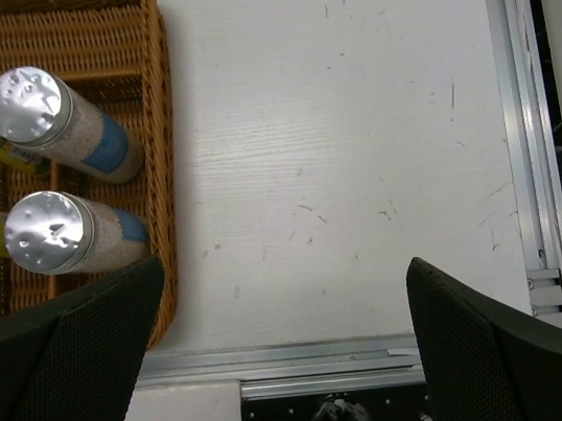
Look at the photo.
depth at the metal rail seen at (519, 121):
47 cm
depth at the point at (429, 109):
45 cm
depth at the point at (232, 206):
45 cm
depth at the point at (182, 161):
46 cm
